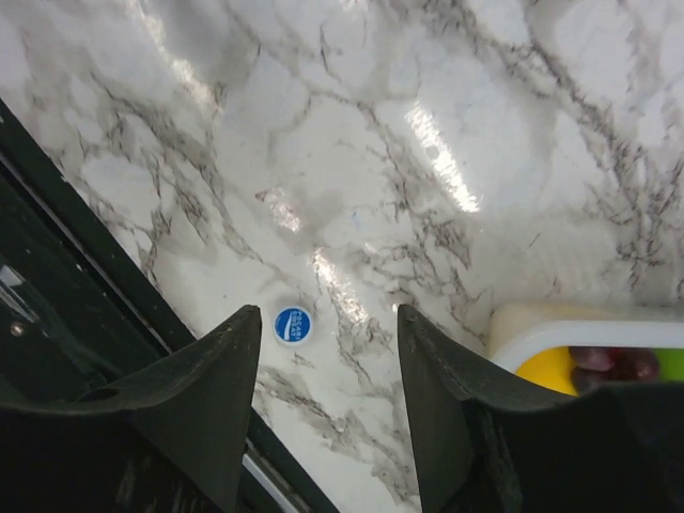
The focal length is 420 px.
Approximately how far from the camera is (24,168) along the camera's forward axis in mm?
287

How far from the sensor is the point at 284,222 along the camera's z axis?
0.956 ft

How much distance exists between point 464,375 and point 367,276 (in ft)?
0.73

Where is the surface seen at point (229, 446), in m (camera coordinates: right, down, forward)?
(-0.030, 0.049, 0.108)

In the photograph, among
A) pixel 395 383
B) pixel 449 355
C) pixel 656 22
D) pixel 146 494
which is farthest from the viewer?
pixel 395 383

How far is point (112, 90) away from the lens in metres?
0.26

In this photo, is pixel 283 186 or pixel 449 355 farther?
pixel 283 186

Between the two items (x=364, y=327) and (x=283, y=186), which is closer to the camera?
(x=283, y=186)

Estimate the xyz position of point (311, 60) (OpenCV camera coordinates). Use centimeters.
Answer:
(-2.0, -12.1, 25.4)

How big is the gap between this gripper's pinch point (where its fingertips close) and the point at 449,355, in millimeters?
62

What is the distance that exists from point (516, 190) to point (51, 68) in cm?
30.8

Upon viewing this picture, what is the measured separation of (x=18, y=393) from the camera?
1.127ft

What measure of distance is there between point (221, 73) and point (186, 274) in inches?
5.55

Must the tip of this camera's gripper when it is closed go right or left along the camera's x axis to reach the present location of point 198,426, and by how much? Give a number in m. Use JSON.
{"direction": "left", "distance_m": 0.025}

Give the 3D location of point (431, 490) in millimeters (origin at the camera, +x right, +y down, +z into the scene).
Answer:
(19, 52, 93)

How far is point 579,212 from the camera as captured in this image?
0.935 ft

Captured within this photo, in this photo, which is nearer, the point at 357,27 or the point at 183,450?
the point at 183,450

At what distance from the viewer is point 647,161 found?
0.27m

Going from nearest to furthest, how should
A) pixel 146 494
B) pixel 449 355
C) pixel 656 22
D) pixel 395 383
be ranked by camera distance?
pixel 146 494 < pixel 449 355 < pixel 656 22 < pixel 395 383

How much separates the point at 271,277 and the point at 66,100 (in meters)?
0.17

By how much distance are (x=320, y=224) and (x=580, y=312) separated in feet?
0.62

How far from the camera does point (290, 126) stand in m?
0.27

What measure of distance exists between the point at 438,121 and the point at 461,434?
0.23 metres

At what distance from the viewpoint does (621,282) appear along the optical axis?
30.3 centimetres

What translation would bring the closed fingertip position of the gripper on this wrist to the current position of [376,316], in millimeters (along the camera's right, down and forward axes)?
(30, 24, 167)

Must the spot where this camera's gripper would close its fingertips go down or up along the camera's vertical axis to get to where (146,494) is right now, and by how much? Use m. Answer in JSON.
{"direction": "down", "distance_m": 0.019}

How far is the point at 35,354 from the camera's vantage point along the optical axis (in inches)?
12.99
